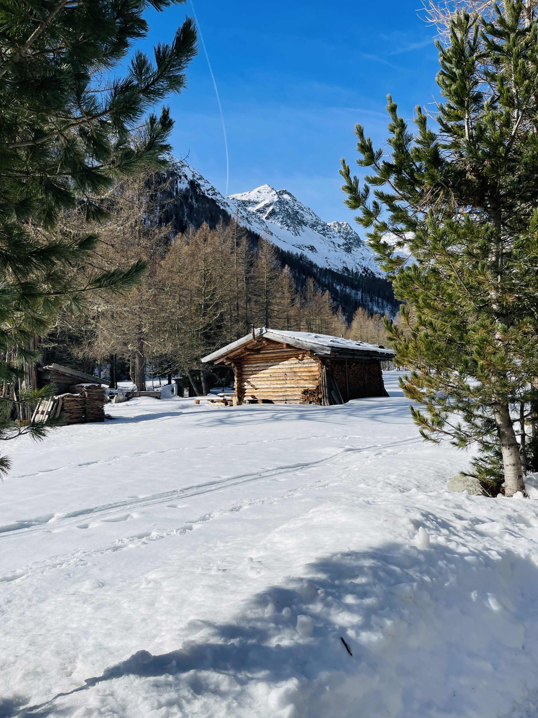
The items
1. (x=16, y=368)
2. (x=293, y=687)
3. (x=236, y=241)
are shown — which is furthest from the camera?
(x=236, y=241)

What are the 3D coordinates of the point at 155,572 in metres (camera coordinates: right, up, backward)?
(-0.97, -1.83, -3.52)

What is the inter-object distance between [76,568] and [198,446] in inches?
243

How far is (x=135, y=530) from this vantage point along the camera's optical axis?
15.2 ft

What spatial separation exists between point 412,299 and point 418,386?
1165mm

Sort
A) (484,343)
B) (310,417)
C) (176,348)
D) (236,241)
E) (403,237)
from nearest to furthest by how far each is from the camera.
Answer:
(484,343), (403,237), (310,417), (176,348), (236,241)

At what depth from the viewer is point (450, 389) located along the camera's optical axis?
17.7ft

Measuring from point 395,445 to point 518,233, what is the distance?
18.6 ft

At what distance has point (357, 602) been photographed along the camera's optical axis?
2.78 meters

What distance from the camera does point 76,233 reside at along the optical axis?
12391 millimetres

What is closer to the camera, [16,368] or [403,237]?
[16,368]

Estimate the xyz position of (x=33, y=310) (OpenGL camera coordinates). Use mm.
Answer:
(-1745, 358, -3031)

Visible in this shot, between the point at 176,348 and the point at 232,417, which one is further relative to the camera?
the point at 176,348

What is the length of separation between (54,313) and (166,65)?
2.02 m

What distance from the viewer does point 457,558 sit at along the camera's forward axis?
3561 millimetres

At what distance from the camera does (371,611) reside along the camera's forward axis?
2.75m

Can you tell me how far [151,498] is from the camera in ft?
19.4

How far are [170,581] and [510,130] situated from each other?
649cm

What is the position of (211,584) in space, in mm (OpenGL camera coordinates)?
(-447, -1740, -3160)

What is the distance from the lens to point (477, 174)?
554cm

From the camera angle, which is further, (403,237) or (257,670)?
(403,237)

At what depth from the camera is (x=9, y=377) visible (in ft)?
8.77

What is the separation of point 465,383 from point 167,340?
20.7 metres
